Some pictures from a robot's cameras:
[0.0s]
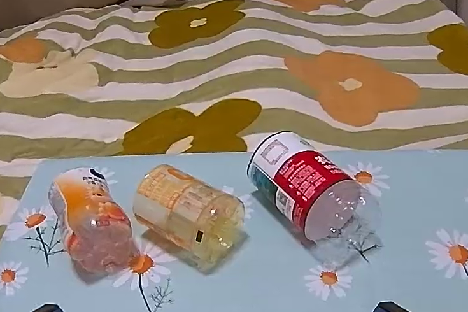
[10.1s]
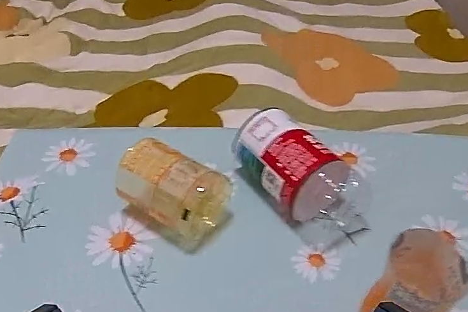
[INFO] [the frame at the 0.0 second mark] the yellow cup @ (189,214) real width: 5.8cm
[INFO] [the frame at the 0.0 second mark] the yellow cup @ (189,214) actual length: 9.8cm
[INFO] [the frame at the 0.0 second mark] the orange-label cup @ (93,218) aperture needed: 5.3cm
